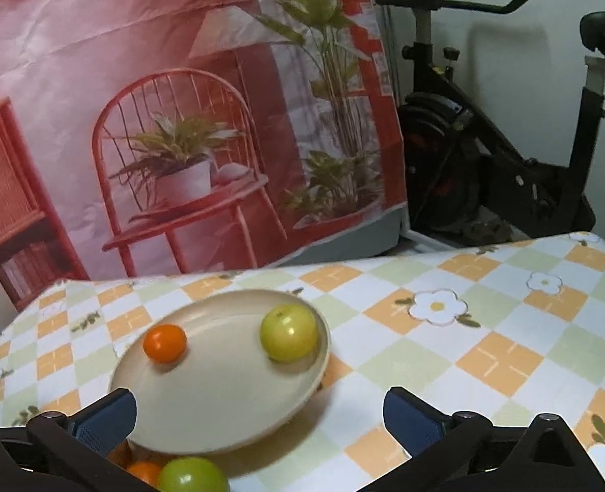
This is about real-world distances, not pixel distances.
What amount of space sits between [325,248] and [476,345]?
2.997 ft

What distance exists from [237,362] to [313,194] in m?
0.841

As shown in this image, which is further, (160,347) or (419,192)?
(419,192)

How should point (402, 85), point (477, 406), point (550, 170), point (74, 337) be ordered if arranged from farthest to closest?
point (402, 85) > point (550, 170) > point (74, 337) > point (477, 406)

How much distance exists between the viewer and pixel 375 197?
123.6 cm

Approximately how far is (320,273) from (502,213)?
3.114 feet

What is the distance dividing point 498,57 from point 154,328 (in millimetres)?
1383

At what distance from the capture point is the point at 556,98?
3.219ft

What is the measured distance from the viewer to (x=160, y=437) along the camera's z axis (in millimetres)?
252

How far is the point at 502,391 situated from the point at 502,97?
50.67 inches

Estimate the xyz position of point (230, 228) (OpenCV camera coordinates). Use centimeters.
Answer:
(-19.2, -4.9, 100.5)

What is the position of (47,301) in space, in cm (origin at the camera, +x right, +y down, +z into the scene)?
(-44.1, 8.4, 54.9)

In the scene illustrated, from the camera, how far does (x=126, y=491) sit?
0.051m

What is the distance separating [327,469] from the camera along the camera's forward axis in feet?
0.696

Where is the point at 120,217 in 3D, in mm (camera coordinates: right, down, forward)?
(-431, -79, 838)

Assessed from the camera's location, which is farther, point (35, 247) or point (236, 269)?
point (236, 269)

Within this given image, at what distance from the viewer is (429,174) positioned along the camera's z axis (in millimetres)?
1272

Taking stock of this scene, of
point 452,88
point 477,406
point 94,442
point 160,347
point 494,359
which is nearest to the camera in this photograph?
point 94,442

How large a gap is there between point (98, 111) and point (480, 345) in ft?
2.795

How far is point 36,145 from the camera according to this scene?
67.7cm

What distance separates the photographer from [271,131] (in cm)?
99.4

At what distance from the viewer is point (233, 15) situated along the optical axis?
83.7cm

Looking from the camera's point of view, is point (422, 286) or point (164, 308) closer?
point (422, 286)
